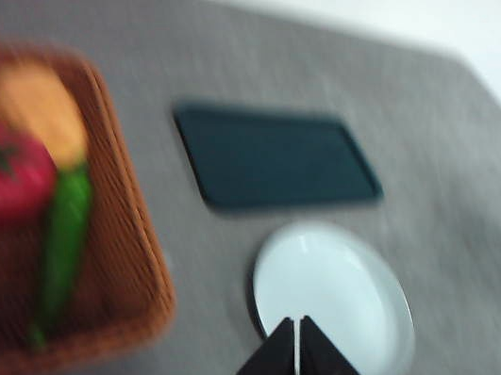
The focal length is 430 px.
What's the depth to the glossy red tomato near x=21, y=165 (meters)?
0.295 m.
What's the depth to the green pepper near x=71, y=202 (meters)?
0.333 m.
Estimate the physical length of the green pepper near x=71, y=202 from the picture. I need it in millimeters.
130 mm.
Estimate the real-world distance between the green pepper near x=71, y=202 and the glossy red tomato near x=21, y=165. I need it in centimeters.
4.7 cm.
